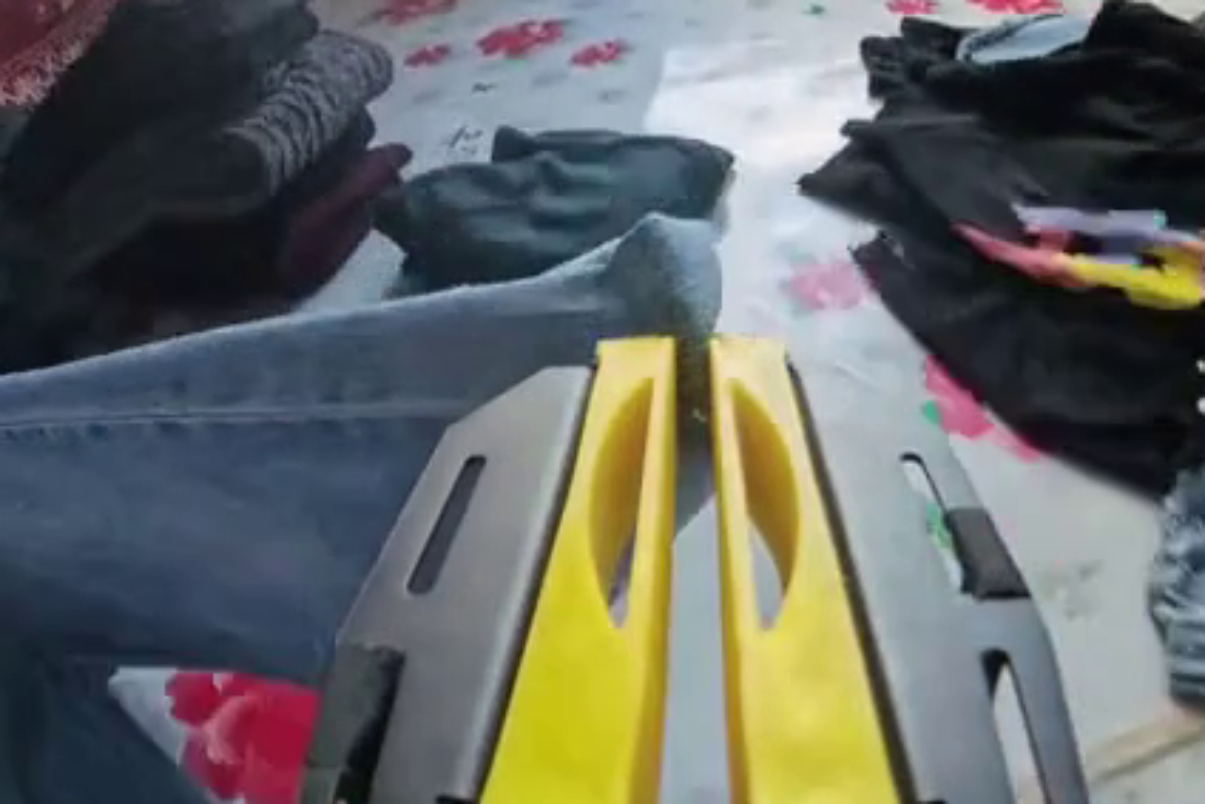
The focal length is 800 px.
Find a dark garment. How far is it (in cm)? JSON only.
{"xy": [535, 205], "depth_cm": 75.6}
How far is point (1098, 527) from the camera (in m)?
0.49
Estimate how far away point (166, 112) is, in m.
0.67
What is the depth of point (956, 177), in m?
0.72
